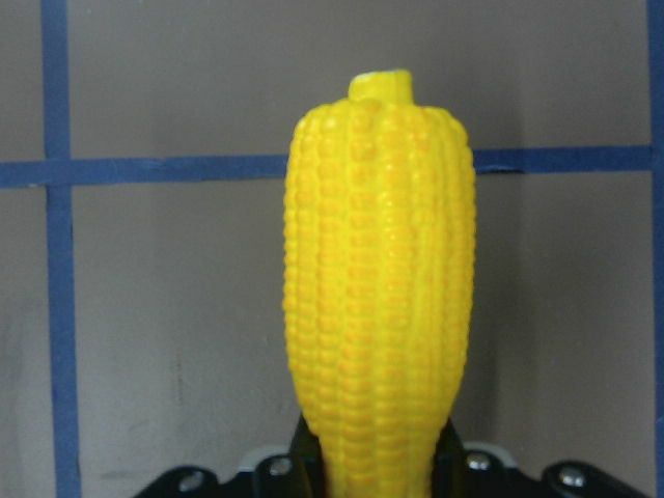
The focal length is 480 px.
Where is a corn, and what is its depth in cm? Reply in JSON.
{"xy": [379, 201], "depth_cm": 11.4}
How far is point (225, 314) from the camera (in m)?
0.187
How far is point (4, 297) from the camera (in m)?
0.186
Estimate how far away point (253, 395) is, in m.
0.188
